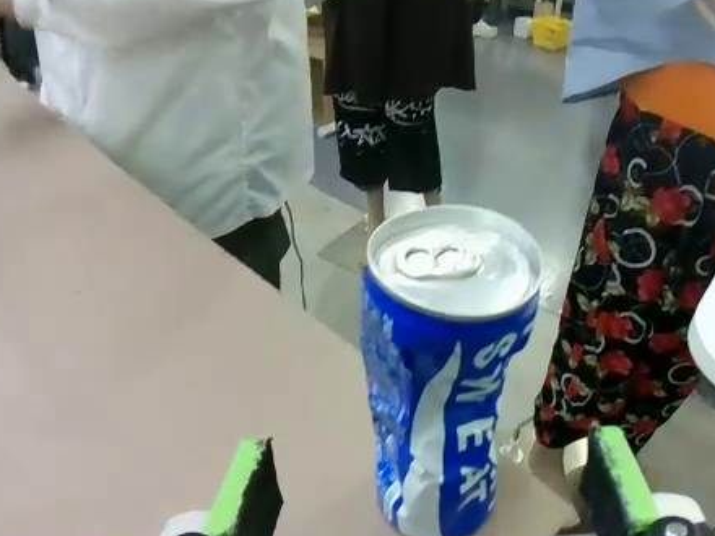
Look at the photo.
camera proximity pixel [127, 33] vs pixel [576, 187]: pixel [127, 33]
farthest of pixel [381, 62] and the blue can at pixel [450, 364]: pixel [381, 62]
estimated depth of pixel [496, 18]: 4.4 m
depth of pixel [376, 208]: 1.8 m
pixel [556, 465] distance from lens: 1.1 m
